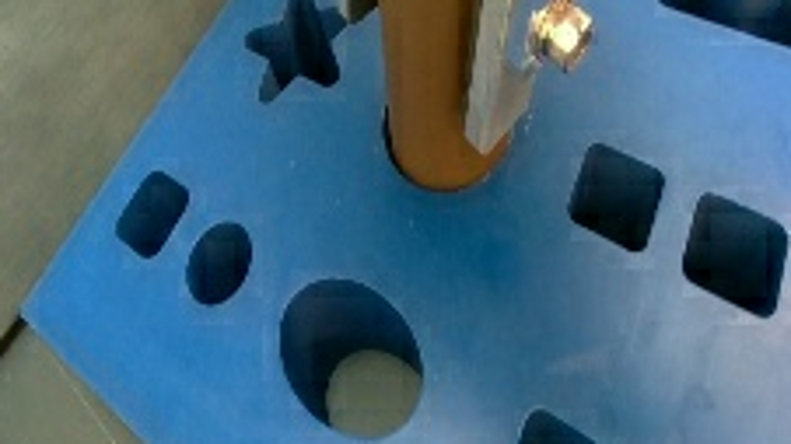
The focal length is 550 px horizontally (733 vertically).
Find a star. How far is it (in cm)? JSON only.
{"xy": [295, 47], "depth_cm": 23.1}
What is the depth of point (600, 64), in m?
0.183
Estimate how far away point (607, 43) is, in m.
0.185
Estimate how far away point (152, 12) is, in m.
0.266
